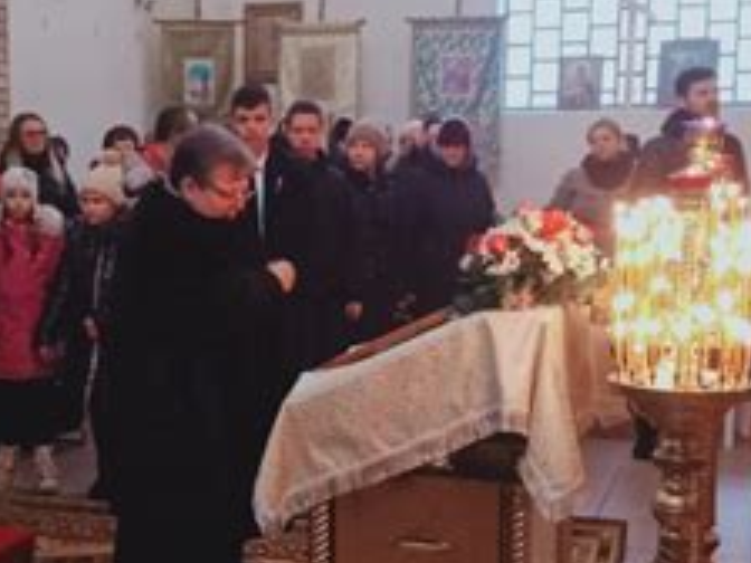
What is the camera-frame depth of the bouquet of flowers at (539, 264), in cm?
389.5
